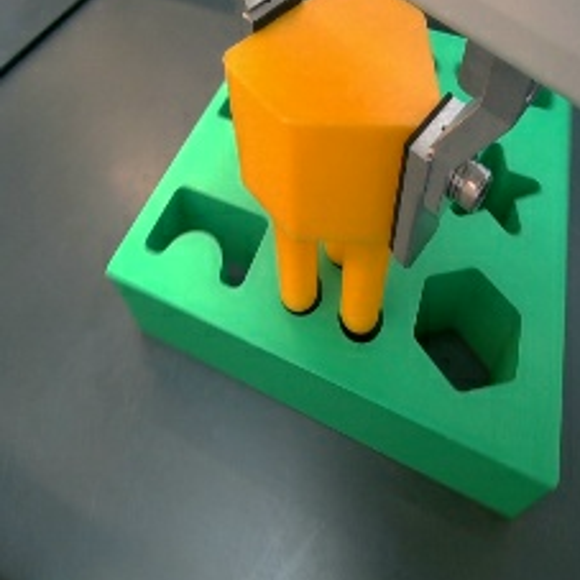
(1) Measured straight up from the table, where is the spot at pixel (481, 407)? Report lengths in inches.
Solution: 1.9
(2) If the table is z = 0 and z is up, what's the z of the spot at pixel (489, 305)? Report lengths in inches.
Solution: 1.5
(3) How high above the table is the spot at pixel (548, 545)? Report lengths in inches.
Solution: 0.0
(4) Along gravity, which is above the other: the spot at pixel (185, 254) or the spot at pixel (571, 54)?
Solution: spot at pixel (571, 54)
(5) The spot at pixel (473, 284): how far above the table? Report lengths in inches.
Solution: 1.6
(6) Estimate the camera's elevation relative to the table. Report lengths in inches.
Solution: 8.7
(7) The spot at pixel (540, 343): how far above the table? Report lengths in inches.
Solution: 1.9
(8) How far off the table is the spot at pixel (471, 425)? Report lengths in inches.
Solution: 1.9
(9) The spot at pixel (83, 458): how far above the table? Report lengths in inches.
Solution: 0.0
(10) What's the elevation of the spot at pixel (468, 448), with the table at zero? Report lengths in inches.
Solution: 1.9
